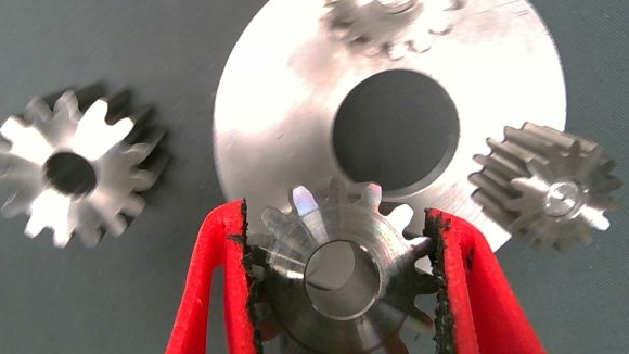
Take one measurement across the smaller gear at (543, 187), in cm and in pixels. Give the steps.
Real size ≈ 4.0 cm
Endpoints: (526, 241), (562, 133)
Size in pixels = √((562 − 526)² + (241 − 133)²) = 114 px
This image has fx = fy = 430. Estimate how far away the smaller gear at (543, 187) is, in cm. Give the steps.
Distance from the camera = focal length × real size / size in pixels = 430 × 4.0 / 114 = 15.1 cm
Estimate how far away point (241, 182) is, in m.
0.165
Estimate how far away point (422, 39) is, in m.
0.129
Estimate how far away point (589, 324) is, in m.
0.204
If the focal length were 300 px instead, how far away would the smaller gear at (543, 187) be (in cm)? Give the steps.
Distance from the camera = focal length × real size / size in pixels = 300 × 4.0 / 114 = 10.5 cm
